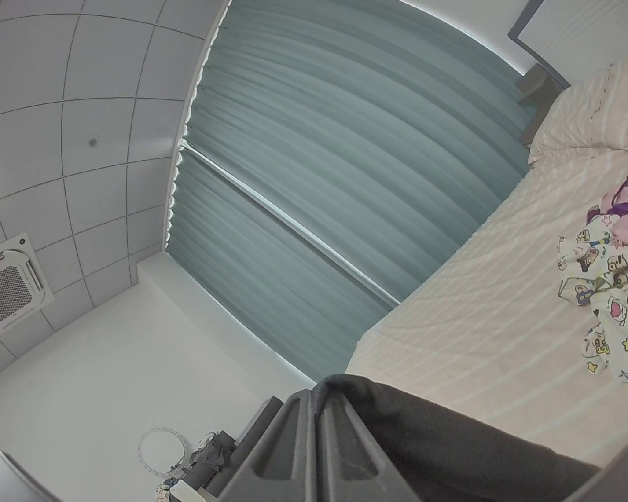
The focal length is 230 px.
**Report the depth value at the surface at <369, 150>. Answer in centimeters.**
145.6 cm

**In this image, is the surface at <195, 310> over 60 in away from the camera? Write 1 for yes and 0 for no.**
1

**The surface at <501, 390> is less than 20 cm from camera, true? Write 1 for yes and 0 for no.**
0

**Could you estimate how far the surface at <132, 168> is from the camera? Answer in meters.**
1.793 m

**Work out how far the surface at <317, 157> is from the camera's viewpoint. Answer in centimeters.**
162.3 cm

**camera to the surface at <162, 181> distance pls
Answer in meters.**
2.237 m

